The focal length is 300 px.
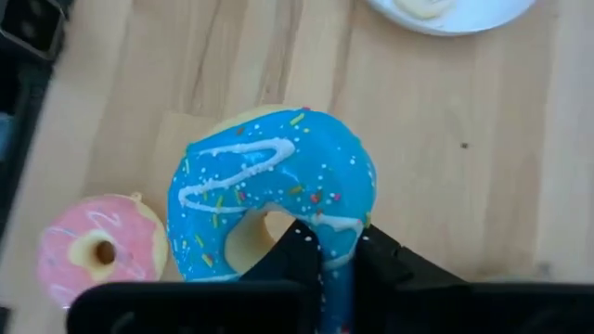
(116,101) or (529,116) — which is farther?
(529,116)

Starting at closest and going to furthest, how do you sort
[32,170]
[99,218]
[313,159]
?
[313,159]
[99,218]
[32,170]

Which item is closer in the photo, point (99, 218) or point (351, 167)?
point (351, 167)

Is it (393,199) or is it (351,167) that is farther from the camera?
(393,199)

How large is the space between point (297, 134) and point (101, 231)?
181 mm

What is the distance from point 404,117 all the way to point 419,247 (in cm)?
11.0

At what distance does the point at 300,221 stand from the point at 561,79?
1.050ft

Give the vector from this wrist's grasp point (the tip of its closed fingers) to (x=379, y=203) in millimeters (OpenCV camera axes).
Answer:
(57, 11, 140)

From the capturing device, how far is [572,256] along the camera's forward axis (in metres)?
0.258

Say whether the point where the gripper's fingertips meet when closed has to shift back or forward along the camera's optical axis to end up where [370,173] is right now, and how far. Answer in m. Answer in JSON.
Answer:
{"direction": "back", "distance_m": 0.020}

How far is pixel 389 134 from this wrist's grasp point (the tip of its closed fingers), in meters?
0.168

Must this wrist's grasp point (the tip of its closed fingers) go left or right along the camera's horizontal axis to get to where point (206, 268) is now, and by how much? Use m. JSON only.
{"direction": "left", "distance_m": 0.041}

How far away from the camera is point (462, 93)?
265 mm

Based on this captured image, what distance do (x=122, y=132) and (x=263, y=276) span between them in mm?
226

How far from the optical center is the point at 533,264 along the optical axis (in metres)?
0.254

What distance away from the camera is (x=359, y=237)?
0.081 meters

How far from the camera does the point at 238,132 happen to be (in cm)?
9.5

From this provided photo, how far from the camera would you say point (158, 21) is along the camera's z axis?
9.79 inches

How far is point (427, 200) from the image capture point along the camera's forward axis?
0.829ft

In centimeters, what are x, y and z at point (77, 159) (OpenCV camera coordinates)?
(-17.1, -0.7, 23.1)

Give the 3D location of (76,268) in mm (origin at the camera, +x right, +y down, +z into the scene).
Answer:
(-147, 66, 198)

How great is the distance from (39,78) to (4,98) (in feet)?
0.099

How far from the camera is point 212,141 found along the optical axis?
9.8 cm

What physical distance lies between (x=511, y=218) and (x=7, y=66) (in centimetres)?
42.6

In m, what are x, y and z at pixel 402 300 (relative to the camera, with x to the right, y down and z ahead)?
(0.019, 0.024, 0.054)

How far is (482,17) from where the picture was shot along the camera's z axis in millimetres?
264

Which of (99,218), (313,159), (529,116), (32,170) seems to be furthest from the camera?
(529,116)
